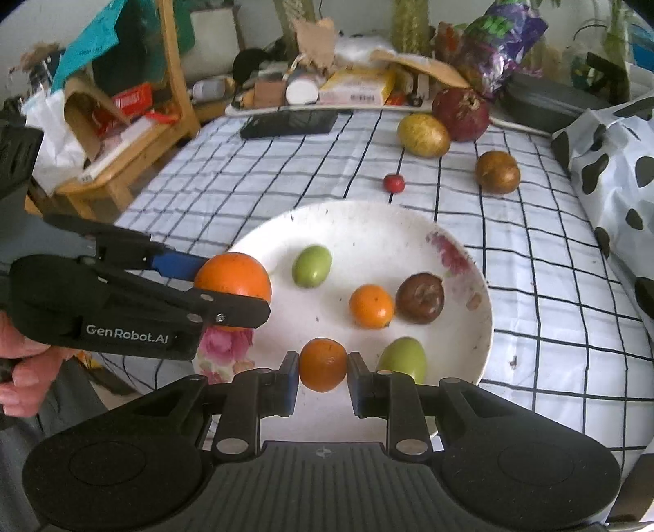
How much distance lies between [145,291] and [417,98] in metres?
0.471

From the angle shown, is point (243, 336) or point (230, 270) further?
point (243, 336)

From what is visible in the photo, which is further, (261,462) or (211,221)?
(211,221)

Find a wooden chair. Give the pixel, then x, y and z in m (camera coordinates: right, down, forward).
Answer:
[174, 68], at (-0.441, -0.646, 0.664)

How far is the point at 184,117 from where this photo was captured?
0.776 m

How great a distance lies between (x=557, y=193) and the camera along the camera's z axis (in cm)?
26.1

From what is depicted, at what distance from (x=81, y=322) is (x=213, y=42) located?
1.093 metres

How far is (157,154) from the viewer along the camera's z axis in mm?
727

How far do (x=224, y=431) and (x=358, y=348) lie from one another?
147 mm

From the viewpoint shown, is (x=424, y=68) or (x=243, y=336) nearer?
(x=243, y=336)

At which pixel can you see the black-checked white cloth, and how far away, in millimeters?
(229, 180), 362 millimeters

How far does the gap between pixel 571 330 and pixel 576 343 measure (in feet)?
0.036

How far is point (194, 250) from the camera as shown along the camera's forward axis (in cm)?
29.5

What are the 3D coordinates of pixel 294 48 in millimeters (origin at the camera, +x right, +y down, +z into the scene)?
(-59, -496, 499)

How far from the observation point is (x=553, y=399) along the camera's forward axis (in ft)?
0.505

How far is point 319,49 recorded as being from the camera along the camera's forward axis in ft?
1.391

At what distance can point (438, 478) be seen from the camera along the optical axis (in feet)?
0.155

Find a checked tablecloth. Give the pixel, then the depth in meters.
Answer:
(254, 180), 0.351 meters

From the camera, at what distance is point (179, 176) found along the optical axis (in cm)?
40.1

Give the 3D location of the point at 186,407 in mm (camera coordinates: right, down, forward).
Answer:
(-35, 31, 69)
